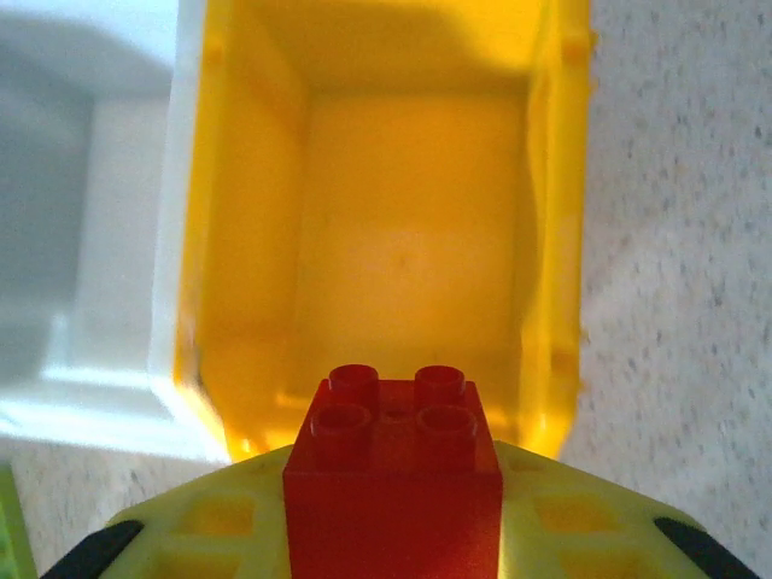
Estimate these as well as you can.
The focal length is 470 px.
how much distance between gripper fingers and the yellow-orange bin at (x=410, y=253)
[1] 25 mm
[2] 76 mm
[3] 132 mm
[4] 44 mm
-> 3
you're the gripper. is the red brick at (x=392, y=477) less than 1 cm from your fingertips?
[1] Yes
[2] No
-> 2
